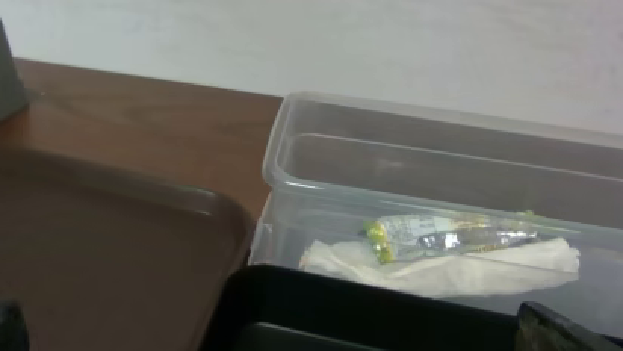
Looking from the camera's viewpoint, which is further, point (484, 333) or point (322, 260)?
point (322, 260)

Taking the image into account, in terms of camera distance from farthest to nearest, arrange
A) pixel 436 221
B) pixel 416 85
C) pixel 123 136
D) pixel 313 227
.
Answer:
pixel 416 85
pixel 123 136
pixel 436 221
pixel 313 227

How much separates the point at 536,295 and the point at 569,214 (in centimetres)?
8.9

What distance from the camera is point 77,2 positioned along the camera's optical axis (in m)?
0.58

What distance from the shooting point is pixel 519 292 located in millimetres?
351

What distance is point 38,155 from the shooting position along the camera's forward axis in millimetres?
411

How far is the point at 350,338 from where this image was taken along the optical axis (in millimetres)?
308

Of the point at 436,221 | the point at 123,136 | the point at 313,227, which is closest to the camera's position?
the point at 313,227

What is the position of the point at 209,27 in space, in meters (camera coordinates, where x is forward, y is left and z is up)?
(0.582, 0.124, 0.179)

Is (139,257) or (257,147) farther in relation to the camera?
(257,147)

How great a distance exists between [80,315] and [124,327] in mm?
30

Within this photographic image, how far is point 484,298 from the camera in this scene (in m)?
0.34

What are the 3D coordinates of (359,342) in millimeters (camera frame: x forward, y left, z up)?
(308, -28, -103)

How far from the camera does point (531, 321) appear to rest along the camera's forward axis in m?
0.09

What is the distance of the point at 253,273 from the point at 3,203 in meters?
0.23

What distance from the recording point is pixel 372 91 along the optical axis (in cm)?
60.7

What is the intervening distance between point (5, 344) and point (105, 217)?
308 millimetres

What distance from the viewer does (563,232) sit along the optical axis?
366 millimetres

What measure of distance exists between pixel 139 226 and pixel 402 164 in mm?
210

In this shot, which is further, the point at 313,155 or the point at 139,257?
the point at 313,155

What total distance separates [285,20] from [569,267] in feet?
1.26

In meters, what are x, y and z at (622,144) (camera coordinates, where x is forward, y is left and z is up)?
(0.378, -0.225, 0.023)

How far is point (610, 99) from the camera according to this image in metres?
0.59
